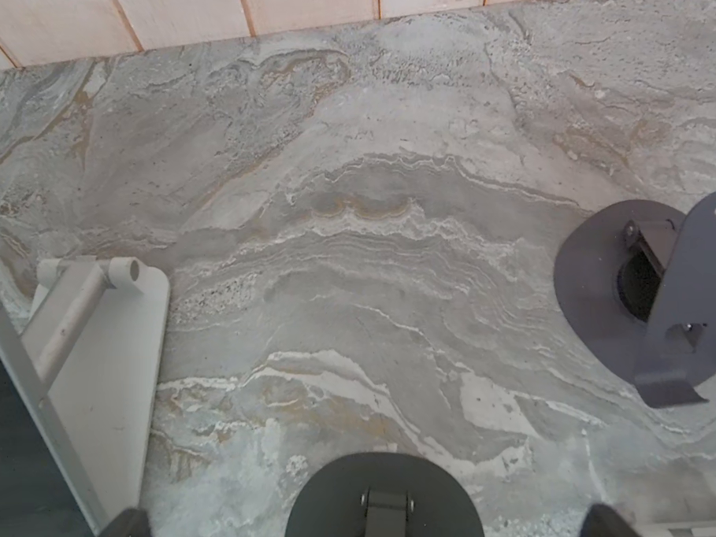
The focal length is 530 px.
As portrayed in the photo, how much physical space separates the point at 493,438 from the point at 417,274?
0.254 ft

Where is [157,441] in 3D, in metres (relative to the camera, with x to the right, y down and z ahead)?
(-0.089, 0.071, 0.241)

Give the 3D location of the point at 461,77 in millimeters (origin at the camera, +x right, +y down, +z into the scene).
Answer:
(59, -103, 295)

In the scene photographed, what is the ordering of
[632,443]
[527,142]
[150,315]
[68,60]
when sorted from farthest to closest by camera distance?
[68,60] → [527,142] → [150,315] → [632,443]

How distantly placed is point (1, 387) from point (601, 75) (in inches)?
11.97

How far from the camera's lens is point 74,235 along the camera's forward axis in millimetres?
279

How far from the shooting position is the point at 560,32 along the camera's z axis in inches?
11.87

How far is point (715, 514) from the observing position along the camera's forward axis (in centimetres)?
21.8

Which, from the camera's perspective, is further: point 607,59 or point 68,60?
point 68,60

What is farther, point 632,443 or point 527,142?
point 527,142

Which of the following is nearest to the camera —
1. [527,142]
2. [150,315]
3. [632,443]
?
[632,443]

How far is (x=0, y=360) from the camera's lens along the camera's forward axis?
14.1 cm

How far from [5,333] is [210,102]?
19.2 cm

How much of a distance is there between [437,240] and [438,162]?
43 millimetres

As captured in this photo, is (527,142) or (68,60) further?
(68,60)

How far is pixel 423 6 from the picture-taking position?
31.0 cm

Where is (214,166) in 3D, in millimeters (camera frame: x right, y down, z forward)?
(-79, -53, 287)

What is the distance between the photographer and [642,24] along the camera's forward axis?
11.79 inches

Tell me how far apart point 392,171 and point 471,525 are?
16.0cm

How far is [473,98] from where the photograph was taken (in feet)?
0.953

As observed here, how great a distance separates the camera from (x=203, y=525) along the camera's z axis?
0.228m

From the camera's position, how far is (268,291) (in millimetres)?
261

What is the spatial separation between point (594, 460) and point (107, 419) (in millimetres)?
210
